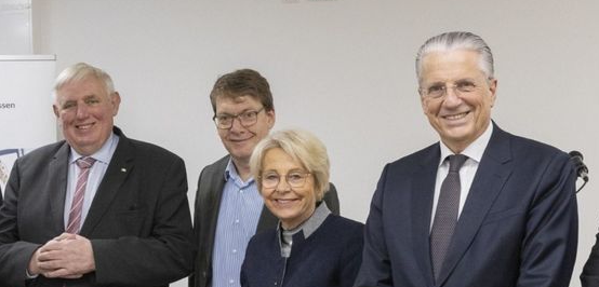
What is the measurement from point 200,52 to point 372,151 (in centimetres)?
111

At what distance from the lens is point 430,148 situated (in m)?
2.82

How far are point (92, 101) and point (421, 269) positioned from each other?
1.24 meters

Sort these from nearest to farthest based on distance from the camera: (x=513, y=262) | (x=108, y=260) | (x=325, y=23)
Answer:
1. (x=513, y=262)
2. (x=108, y=260)
3. (x=325, y=23)

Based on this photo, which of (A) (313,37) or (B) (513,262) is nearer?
(B) (513,262)

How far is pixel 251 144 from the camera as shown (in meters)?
3.60

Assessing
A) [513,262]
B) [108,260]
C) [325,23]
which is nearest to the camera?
[513,262]

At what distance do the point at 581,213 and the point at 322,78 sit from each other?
5.05ft

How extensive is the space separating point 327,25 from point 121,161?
2776mm

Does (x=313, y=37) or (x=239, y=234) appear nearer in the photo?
(x=239, y=234)

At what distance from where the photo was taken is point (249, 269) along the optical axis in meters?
2.96

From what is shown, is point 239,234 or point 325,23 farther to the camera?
point 325,23

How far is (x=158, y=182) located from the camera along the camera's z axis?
3.30 metres

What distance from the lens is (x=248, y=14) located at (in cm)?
589

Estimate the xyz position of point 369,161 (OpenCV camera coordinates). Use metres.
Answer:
(0.38, 0.10, 5.88)

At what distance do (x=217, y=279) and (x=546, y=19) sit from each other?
3.05m

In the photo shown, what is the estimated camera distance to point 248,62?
5904mm

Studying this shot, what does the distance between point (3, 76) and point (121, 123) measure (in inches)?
38.4

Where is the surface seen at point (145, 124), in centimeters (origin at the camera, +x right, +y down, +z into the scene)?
(-88, -11, 594)

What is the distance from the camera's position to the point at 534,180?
8.53 feet

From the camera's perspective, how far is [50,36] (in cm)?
595

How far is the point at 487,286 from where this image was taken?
8.41 ft

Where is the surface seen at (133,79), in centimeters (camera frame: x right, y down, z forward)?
(-95, -37, 593)
